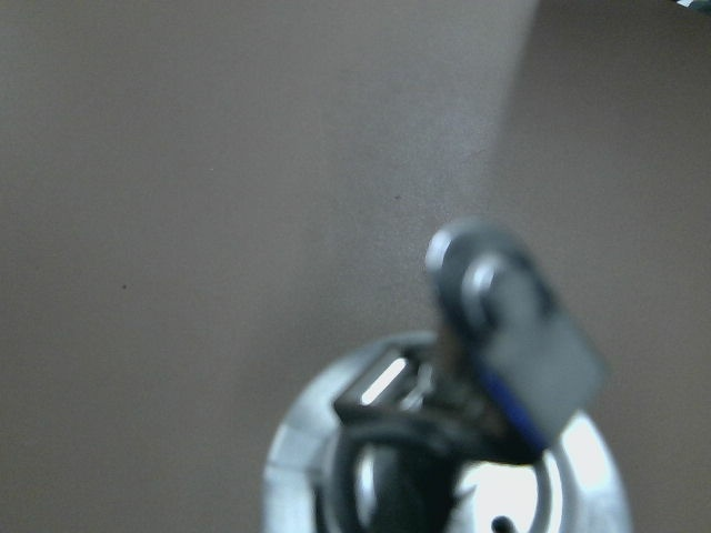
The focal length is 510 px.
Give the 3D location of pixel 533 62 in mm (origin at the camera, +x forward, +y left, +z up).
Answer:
(374, -129, 147)

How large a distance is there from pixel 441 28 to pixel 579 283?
0.214 meters

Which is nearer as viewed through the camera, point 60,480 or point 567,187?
point 60,480

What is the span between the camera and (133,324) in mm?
289

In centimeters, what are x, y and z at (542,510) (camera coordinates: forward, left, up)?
(21.4, -7.8, -10.2)

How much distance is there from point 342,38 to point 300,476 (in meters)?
0.298

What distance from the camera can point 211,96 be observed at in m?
0.351

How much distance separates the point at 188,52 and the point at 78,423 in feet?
0.835

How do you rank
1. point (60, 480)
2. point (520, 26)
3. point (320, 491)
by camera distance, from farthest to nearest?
point (520, 26), point (60, 480), point (320, 491)

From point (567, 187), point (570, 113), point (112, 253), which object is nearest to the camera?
point (112, 253)

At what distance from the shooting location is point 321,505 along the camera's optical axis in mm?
212

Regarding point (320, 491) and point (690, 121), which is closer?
point (320, 491)

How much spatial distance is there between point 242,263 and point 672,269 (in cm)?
26.2

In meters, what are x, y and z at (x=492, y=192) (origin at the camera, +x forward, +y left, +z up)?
(0.331, -0.088, 0.047)

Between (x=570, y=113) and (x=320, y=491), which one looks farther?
(x=570, y=113)

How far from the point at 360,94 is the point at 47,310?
0.781ft

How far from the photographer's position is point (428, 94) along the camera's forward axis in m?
0.359

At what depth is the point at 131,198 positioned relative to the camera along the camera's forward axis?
1.047ft

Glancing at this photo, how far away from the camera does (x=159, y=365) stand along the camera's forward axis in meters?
0.281

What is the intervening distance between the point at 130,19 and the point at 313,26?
134mm

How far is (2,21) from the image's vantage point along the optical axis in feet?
1.210

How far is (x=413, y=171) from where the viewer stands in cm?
33.5

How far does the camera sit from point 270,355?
0.286m
